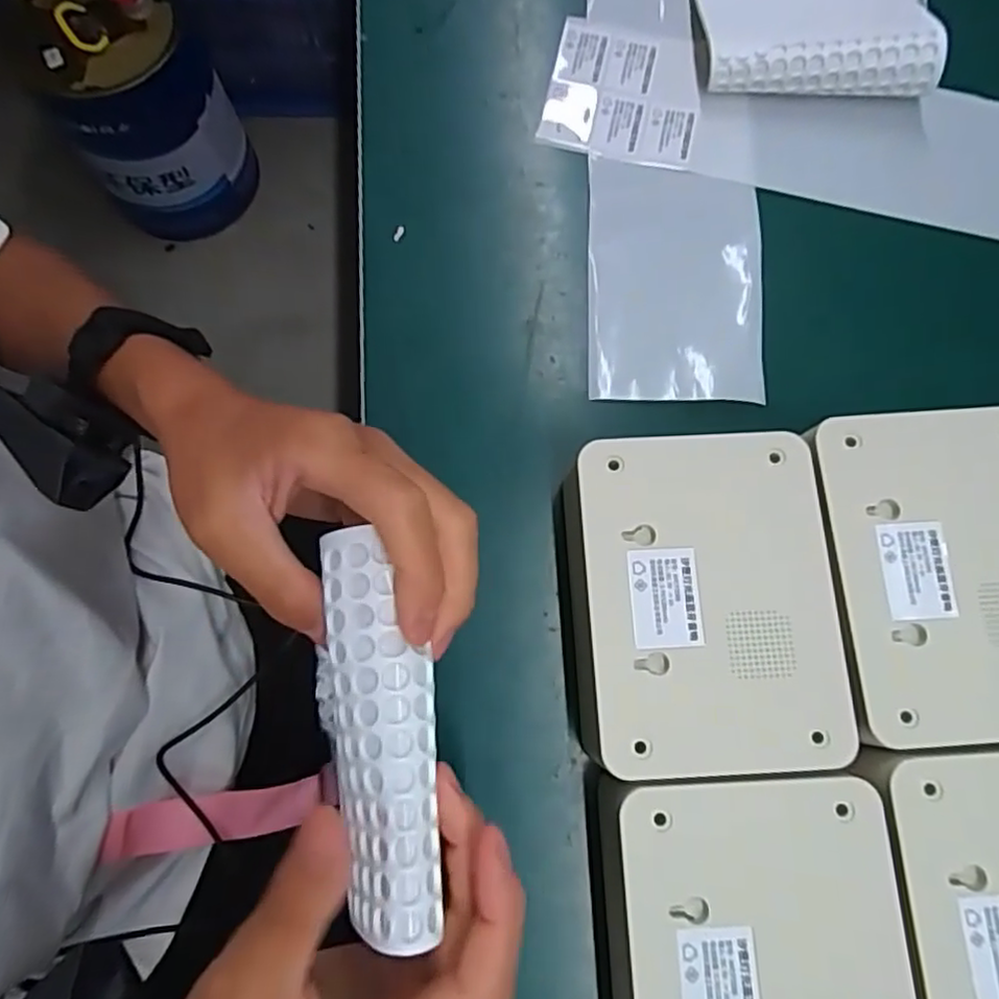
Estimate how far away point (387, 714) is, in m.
0.21
